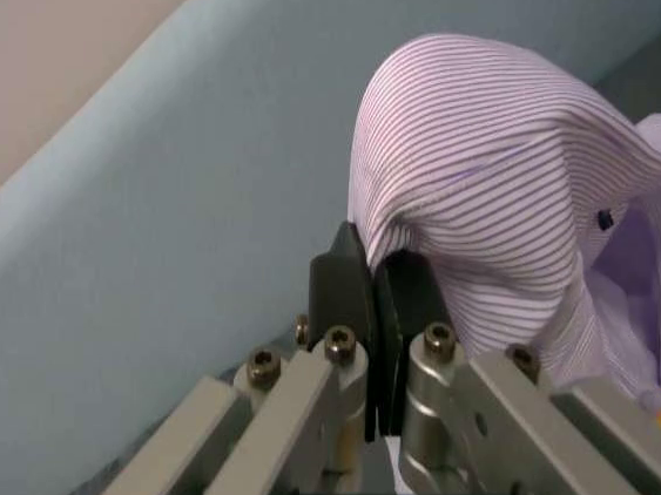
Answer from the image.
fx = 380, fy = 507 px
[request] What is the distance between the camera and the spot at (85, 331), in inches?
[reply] 23.2
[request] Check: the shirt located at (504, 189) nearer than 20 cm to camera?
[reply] Yes.
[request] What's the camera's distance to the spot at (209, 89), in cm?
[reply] 47.1
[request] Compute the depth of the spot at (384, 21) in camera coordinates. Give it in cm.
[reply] 47.7
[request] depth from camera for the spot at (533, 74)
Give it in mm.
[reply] 120
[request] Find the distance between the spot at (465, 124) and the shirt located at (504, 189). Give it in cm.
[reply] 1.8
